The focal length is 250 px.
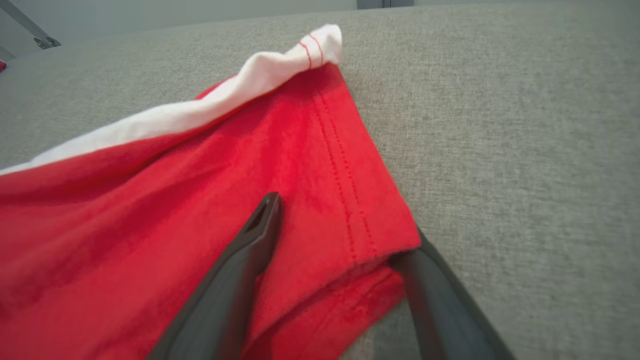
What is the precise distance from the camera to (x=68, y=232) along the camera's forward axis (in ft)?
0.303

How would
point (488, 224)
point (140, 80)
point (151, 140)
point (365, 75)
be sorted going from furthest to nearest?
1. point (140, 80)
2. point (365, 75)
3. point (151, 140)
4. point (488, 224)

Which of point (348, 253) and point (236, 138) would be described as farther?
point (236, 138)

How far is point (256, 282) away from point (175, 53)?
0.184 meters

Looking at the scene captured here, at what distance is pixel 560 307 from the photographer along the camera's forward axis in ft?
0.221

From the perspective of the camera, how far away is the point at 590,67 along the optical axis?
4.07 inches

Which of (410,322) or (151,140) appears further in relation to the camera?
(151,140)

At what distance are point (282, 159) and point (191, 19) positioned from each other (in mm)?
613

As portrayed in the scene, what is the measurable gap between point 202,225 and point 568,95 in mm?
158

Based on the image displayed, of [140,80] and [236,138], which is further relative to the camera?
[140,80]

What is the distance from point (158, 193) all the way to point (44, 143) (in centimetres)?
14.1

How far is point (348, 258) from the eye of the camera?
2.86 inches

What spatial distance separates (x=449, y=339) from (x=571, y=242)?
5.6 cm

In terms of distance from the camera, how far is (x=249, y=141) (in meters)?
0.108

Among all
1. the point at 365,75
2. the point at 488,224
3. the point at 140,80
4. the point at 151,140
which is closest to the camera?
the point at 488,224

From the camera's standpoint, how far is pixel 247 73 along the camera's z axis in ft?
0.324

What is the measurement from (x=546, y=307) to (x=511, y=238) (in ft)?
0.069

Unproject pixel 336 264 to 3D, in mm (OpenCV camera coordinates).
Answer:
(5, 26, 73)

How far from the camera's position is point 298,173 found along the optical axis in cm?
10.0

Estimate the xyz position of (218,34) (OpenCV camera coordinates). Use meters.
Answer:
(-0.077, -0.109, 0.184)

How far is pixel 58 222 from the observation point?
97 mm

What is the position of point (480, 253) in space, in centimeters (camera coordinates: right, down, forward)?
(5.2, 2.4, 7.8)

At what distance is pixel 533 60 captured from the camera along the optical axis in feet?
0.366
